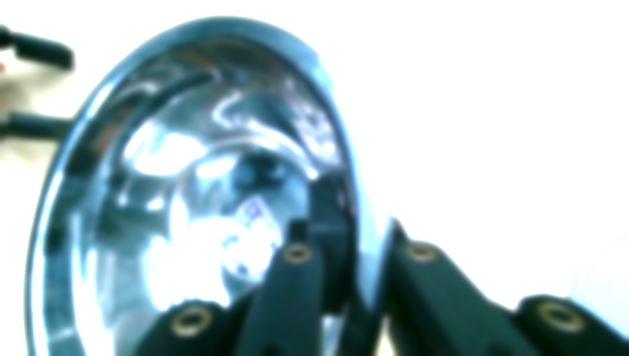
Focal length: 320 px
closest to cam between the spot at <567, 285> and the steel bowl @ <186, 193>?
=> It looks like the steel bowl @ <186, 193> is nearer.
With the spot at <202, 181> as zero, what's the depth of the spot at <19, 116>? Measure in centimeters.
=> It's 6.8cm farther away.
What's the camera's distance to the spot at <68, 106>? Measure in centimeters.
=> I'd estimate 30.2cm.
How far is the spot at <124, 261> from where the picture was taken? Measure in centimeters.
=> Roughly 16.7cm.
